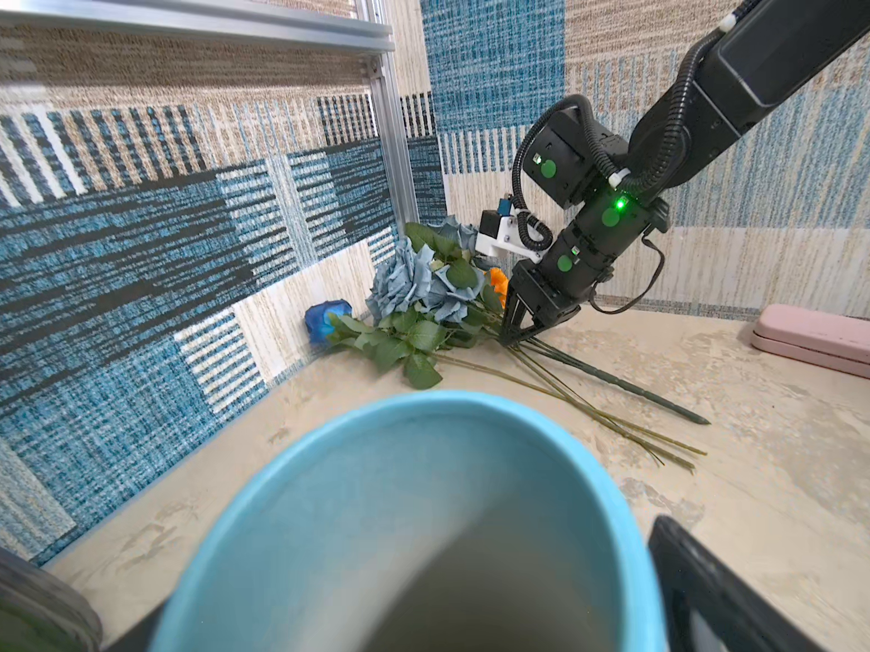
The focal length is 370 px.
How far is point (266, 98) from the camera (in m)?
0.47
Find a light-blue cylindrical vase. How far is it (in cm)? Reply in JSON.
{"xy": [273, 480], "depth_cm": 7.3}
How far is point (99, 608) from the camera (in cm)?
27.2
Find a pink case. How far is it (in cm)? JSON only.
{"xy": [864, 349], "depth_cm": 37.2}
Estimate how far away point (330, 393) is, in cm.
46.2
